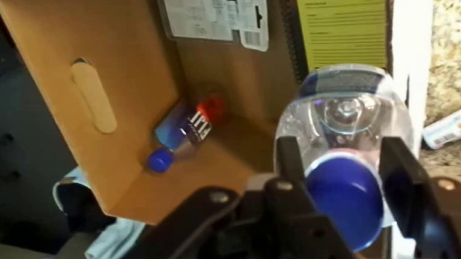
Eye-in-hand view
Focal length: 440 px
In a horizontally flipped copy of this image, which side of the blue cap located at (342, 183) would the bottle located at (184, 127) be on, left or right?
right
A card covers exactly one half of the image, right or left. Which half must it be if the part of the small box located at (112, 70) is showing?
right
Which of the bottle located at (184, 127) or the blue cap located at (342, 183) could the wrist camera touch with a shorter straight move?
the blue cap
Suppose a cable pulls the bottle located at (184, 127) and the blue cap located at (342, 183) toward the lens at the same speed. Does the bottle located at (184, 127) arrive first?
no
